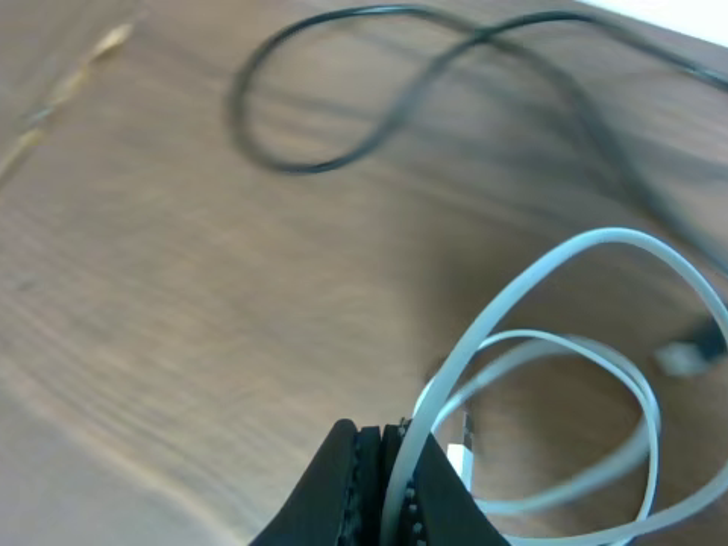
Which is the closer of the two, the spot at pixel (x=298, y=131) or the spot at pixel (x=293, y=335)? Use a full sentence.

Weighing the spot at pixel (x=298, y=131) against the spot at pixel (x=293, y=335) for camera distance, the nearer is the spot at pixel (x=293, y=335).

How far does the spot at pixel (x=410, y=194) sit from the spot at pixel (x=298, y=131)? Roughly is fine. Use a full sentence.

The straight-line distance between the spot at pixel (x=298, y=131) and the spot at pixel (x=410, y=194) is 8 centimeters.

the depth at the spot at pixel (x=62, y=392)? Roughly is fine. Use a full sentence.

Seen from the camera, the spot at pixel (x=62, y=392) lies at a depth of 26 centimeters.

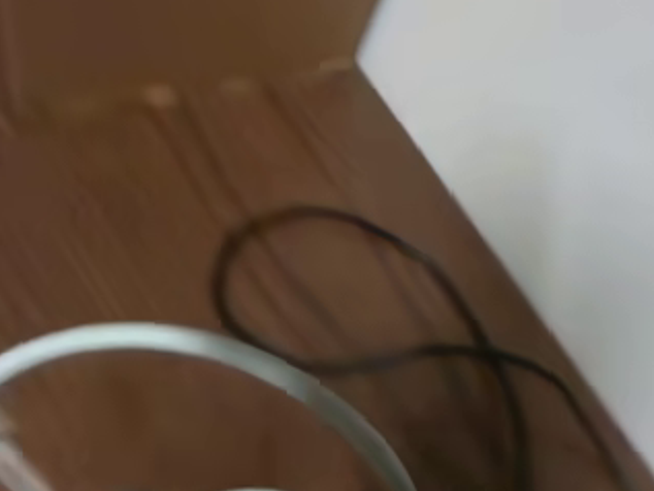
How far does the spot at pixel (x=558, y=388) sit from the brown panel seen at (x=69, y=17)? Roughly is fine. Use a full sentence.

The straight-line distance between the brown panel seen at (x=69, y=17) and the spot at pixel (x=558, y=388) is 33 centimeters.

the depth at the spot at pixel (x=446, y=238)? Roughly is fine. Use a full sentence.

Seen from the camera, the spot at pixel (x=446, y=238) lies at a depth of 43 centimeters.

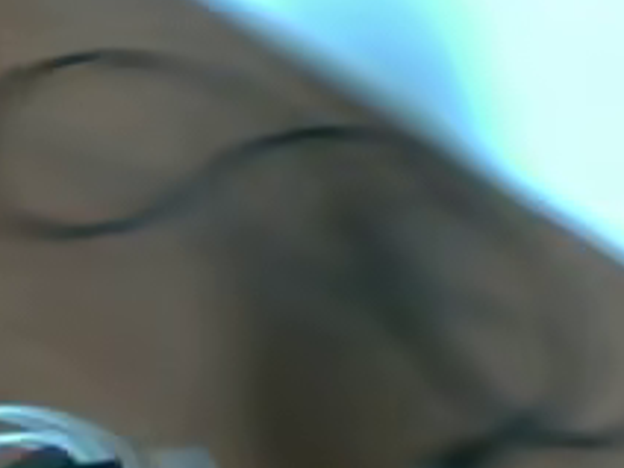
How far does the spot at pixel (x=578, y=419) sit from the spot at pixel (x=257, y=448)? Roughly is fine. Use a full sentence.

The straight-line distance between the spot at pixel (x=257, y=448) and the spot at pixel (x=578, y=419) is 16 centimeters.

the depth at the spot at pixel (x=148, y=110)? Roughly is fine. Use a full sentence.

Seen from the camera, the spot at pixel (x=148, y=110) lies at a depth of 52 centimeters.

